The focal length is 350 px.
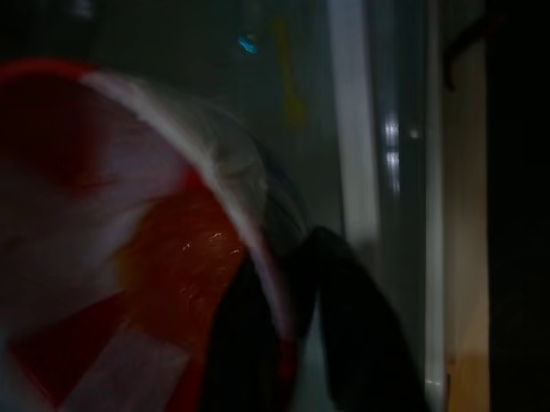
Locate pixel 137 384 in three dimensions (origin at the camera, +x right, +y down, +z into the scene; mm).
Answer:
(-58, 73, 142)

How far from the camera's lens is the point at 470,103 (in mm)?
796

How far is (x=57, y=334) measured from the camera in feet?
0.469

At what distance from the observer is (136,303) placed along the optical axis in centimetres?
15.2

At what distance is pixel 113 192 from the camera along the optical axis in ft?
0.467

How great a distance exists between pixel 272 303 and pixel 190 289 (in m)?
0.090

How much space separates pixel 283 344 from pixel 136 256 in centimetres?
10.5

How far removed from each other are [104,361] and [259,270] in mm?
115

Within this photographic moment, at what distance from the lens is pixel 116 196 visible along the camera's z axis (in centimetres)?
14.4

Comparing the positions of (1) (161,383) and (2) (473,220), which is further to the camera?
(2) (473,220)

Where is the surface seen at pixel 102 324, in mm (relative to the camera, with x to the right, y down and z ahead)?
(-77, 51, 152)

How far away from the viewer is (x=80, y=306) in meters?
0.151

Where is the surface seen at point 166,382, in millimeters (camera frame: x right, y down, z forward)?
(-47, 73, 144)

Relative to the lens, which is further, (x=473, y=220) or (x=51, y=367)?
(x=473, y=220)

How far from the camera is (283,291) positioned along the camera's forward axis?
0.223 ft

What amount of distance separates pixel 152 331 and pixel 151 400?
27mm

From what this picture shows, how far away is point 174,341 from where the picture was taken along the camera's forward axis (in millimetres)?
152

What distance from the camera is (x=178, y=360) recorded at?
0.151 meters

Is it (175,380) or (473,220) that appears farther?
(473,220)

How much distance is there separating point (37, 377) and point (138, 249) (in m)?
0.059
